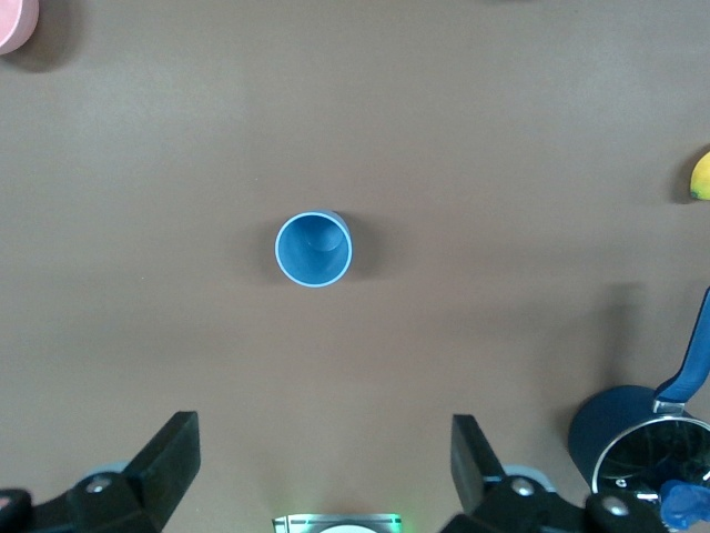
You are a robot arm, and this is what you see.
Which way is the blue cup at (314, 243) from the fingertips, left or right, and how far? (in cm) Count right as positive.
-4.0
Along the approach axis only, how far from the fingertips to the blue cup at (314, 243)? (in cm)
38.6
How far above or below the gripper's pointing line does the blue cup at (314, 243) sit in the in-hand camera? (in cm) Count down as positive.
-4.6
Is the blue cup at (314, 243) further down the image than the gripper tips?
no
